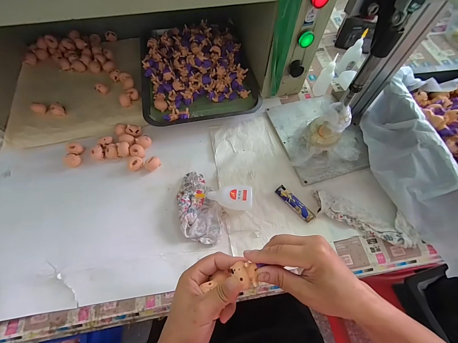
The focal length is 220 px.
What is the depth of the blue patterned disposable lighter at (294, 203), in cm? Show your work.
Edges: (278, 187), (311, 219)
Actual size ≈ 8.6 cm
Size in the image = sqrt((311 - 278)^2 + (219 - 187)^2) = 46 px
Distance from the camera = focal length * actual size / size in the image = 220 * 8.6 / 46 = 41.1 cm
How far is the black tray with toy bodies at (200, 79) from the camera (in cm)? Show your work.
Edges: (141, 85), (258, 85)
Actual size ≈ 28.4 cm
Size in the image = 258 - 141 = 117 px
Distance from the camera = focal length * actual size / size in the image = 220 * 28.4 / 117 = 53.4 cm
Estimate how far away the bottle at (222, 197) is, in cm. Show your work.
Edges: (195, 197), (252, 197)
Actual size ≈ 10.4 cm
Size in the image = 252 - 195 = 57 px
Distance from the camera = focal length * actual size / size in the image = 220 * 10.4 / 57 = 40.1 cm
